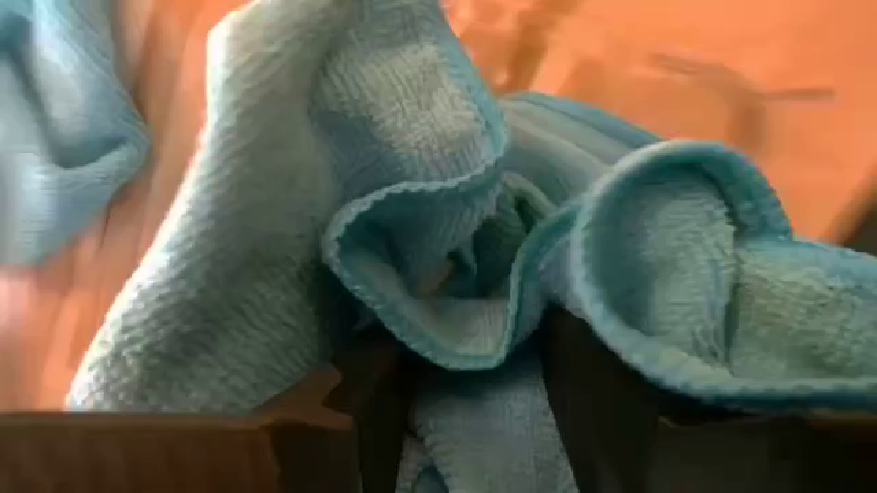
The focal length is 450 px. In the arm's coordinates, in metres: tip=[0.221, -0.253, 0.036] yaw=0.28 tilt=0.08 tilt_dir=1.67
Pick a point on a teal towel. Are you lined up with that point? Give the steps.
Teal towel: at (452, 260)
Going straight down, the gripper lands at: (482, 327)
Error right in the picture ~ -0.008 m
Error up in the picture ~ 0.021 m
Picture right, in the arm's axes = (cos(yaw), sin(yaw)) = (cos(0.28), sin(0.28)) = (0.961, 0.276)
Picture up, in the arm's axes = (-sin(yaw), cos(yaw)) = (-0.276, 0.961)
Move = error right * picture right + error up * picture up = -0.008 * (0.961, 0.276) + 0.021 * (-0.276, 0.961) = (-0.013, 0.018) m
New position = tip + move = (0.221, -0.253) + (-0.013, 0.018) = (0.208, -0.235) m
Distance to move = sqrt((-0.013)**2 + 0.018**2) = 0.022 m
Lined up (within 0.02 m)? 0.022 >= 0.02, so no
